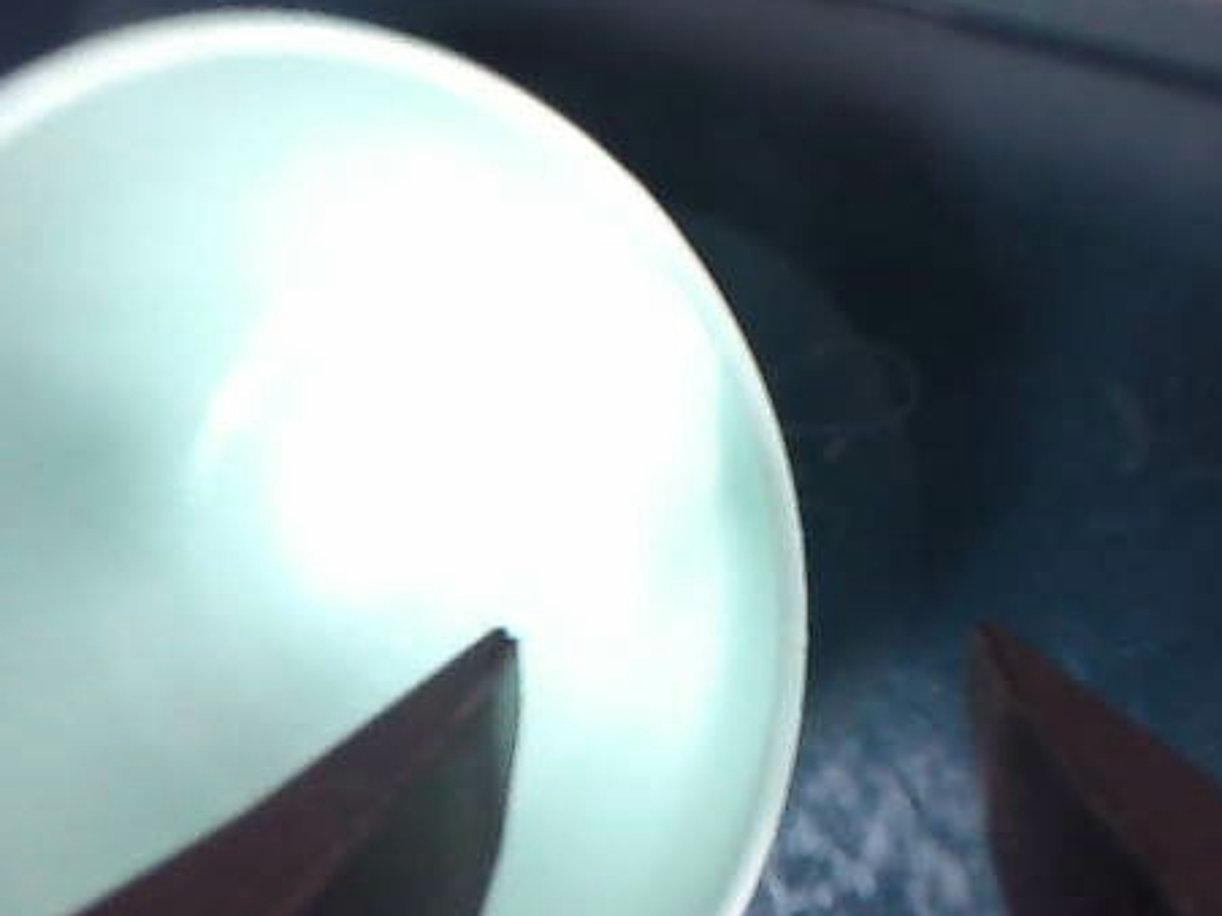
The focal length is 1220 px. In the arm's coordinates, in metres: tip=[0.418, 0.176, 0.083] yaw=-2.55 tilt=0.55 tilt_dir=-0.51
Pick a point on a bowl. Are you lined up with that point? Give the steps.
Bowl: pixel (256, 459)
Spot straight below the gripper: (756, 661)
Gap right in the image: about -0.081 m
Gap up in the image: about 0.022 m
Image right, in the arm's axes = (cos(yaw), sin(yaw)) = (cos(-2.55), sin(-2.55)) = (-0.830, -0.558)
Image up, in the arm's axes = (-sin(yaw), cos(yaw)) = (0.558, -0.830)
Move = gap right * image right + gap up * image up = -0.081 * (-0.830, -0.558) + 0.022 * (0.558, -0.830) = (0.080, 0.027) m
Goal = tip + move = (0.418, 0.176) + (0.080, 0.027) = (0.498, 0.203) m
Distance to move = sqrt(0.080^2 + 0.027^2) = 0.084 m
Lined up (within 0.02 m)? 0.084 >= 0.02, so no
